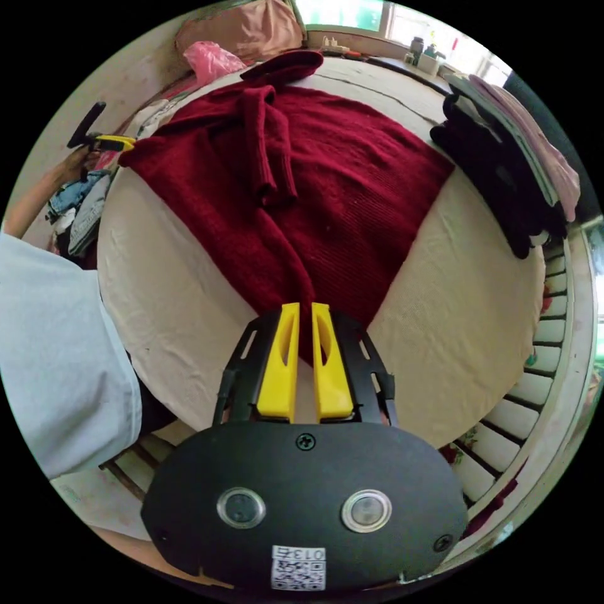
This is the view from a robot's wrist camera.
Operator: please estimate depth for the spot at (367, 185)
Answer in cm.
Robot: Relative to the camera, the spot at (367, 185) sits at a depth of 20.2 centimetres.
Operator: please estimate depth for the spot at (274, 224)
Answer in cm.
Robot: Relative to the camera, the spot at (274, 224) sits at a depth of 20.2 centimetres.
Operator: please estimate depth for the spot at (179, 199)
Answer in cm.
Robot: Relative to the camera, the spot at (179, 199) sits at a depth of 20.8 centimetres.
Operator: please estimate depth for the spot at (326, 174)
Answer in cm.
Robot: Relative to the camera, the spot at (326, 174) sits at a depth of 20.0 centimetres.
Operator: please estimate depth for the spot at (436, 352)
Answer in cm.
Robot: Relative to the camera, the spot at (436, 352) sits at a depth of 20.2 centimetres.
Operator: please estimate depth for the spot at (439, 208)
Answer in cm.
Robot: Relative to the camera, the spot at (439, 208) sits at a depth of 21.1 centimetres.
